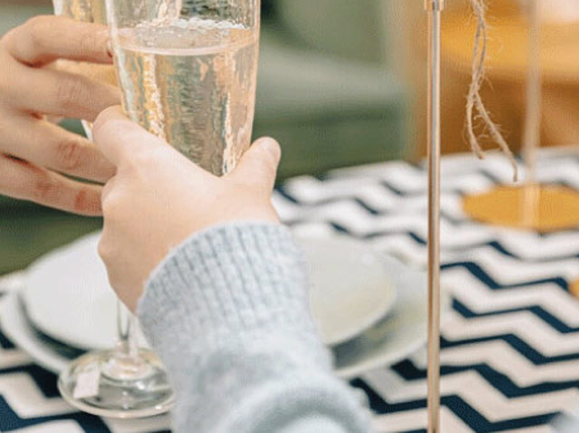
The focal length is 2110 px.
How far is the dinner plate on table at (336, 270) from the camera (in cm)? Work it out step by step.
Edges: (19, 293), (398, 291)
Actual size: about 20.6 cm
Size in the image = sqrt((398 - 19)^2 + (293 - 291)^2) = 379 px
Distance = focal length * actual size / size in the image = 2110 * 20.6 / 379 = 114.7 cm
